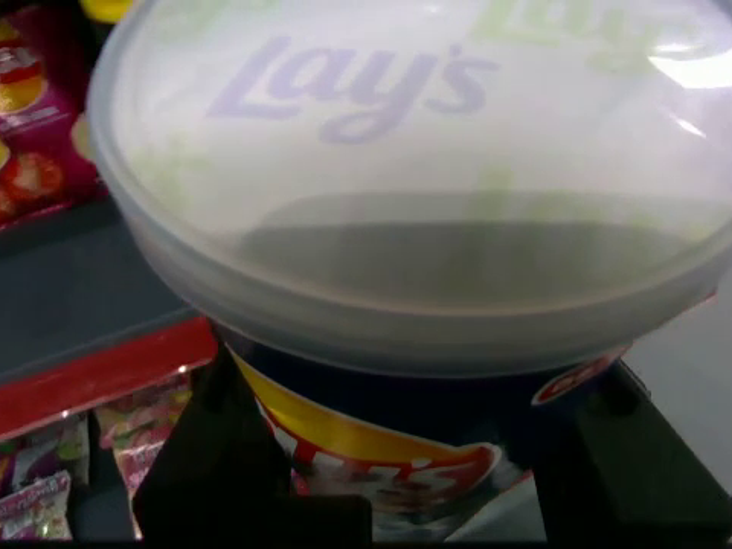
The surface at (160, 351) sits 14 inches from the camera.
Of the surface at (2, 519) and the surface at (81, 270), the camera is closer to the surface at (81, 270).
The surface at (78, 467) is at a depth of 28 inches.
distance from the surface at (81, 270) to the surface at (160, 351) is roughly 5 inches
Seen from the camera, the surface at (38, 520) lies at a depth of 25 inches.
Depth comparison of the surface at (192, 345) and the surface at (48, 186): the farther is the surface at (48, 186).
